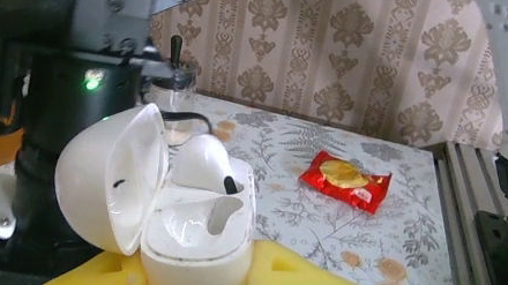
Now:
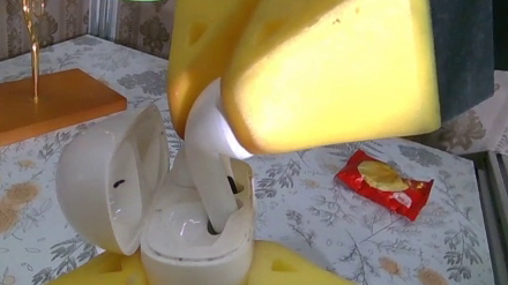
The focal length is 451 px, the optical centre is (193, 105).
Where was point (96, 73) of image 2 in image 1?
hidden
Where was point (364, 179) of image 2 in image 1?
[326, 178]
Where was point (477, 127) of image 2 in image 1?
[434, 119]
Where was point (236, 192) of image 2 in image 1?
on the gripper
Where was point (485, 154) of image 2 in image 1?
[444, 144]
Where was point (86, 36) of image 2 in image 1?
hidden
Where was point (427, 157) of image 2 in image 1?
[389, 152]
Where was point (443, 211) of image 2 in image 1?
[403, 203]
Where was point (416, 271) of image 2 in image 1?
[376, 262]
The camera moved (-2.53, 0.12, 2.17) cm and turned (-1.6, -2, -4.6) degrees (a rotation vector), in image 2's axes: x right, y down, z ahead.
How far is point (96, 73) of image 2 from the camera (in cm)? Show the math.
Match in image 1: hidden, so can't triangulate
Depth ≈ 73.4 cm
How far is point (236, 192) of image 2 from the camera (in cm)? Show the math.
Match in image 1: it moves with the camera, so can't triangulate
Depth ≈ 8.5 cm
